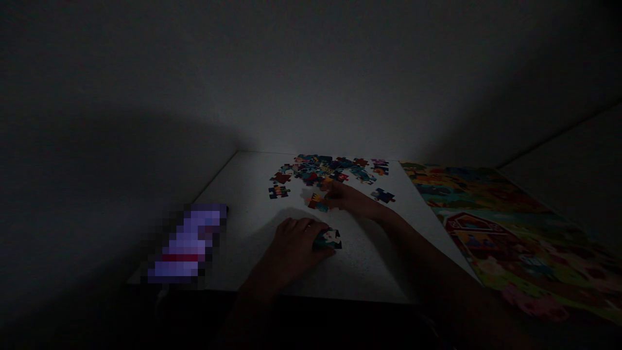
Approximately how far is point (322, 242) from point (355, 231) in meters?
0.079

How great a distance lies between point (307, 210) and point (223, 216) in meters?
0.189

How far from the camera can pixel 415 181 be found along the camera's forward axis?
0.452m

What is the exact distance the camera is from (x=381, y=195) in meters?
0.400

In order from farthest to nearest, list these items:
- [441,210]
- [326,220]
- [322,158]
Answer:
[322,158]
[441,210]
[326,220]

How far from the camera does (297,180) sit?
0.428 metres

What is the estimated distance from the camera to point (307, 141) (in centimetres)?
54.3

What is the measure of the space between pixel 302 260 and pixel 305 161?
356 mm

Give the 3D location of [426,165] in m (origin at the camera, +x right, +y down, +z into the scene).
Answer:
(0.411, -0.049, 0.527)

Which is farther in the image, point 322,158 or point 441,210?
point 322,158

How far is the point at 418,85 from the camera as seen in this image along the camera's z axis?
1.765 feet

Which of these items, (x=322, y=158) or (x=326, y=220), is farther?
(x=322, y=158)

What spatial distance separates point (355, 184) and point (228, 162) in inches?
16.00

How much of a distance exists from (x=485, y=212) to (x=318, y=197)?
0.423 meters

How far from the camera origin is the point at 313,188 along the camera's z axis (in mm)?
407

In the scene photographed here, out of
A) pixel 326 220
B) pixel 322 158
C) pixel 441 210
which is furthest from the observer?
pixel 322 158

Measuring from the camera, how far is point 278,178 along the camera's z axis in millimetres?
432

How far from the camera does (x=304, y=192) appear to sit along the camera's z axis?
396 millimetres

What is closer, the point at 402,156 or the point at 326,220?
the point at 326,220

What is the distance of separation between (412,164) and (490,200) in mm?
226

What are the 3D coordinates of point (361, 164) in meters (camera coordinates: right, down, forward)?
(0.177, -0.050, 0.504)

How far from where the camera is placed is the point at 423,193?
414 mm

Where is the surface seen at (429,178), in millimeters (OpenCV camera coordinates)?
(373, 11, 467)
